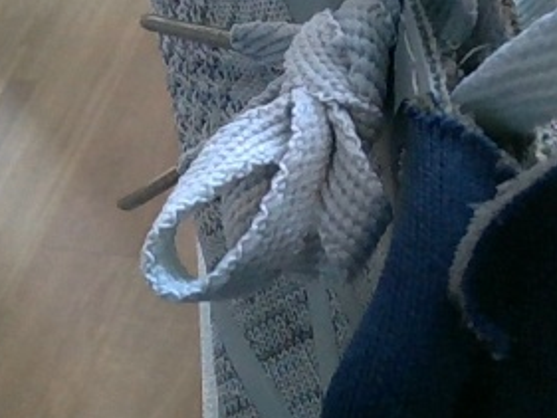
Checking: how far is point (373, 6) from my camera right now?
78 mm.
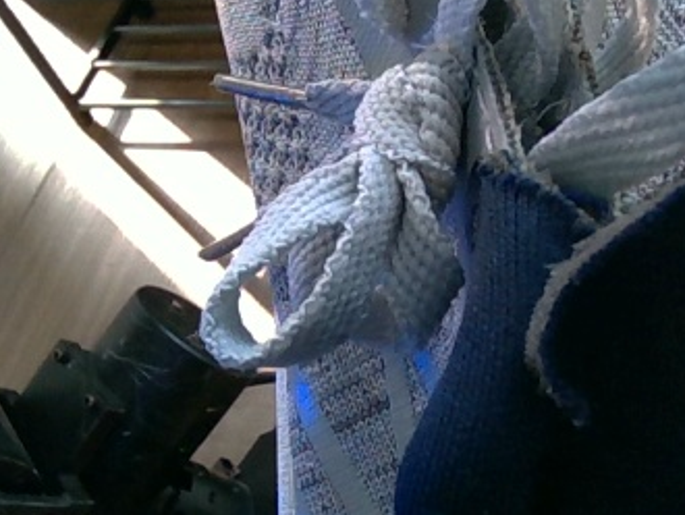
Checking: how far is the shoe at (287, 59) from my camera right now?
147 mm.
